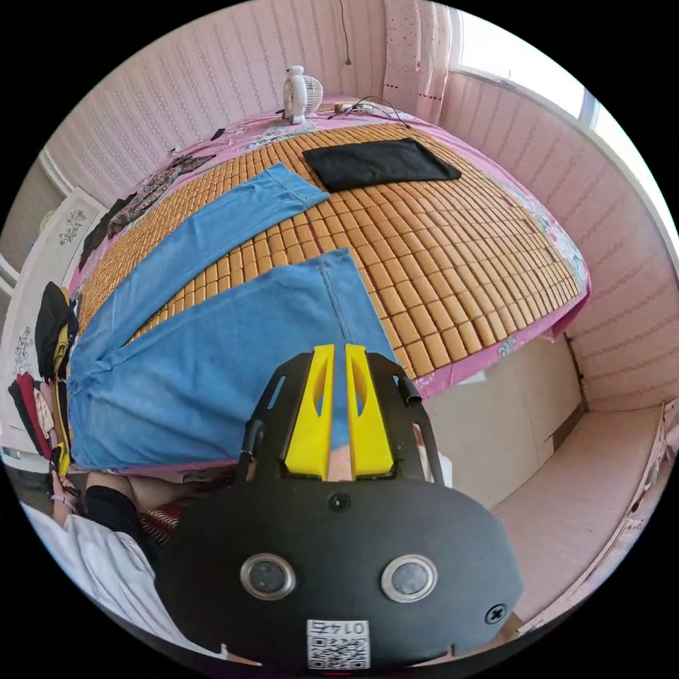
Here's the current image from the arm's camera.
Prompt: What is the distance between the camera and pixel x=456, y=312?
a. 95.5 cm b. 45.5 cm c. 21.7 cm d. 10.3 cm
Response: c

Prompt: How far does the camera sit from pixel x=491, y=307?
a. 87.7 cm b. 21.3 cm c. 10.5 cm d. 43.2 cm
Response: b

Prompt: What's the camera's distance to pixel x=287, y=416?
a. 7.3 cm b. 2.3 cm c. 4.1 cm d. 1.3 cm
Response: a

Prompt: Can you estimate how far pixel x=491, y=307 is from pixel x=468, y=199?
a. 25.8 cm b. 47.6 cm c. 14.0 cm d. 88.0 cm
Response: a

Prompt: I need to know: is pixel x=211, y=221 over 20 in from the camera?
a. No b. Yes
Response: a

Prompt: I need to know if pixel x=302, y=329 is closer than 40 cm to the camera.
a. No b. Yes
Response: b

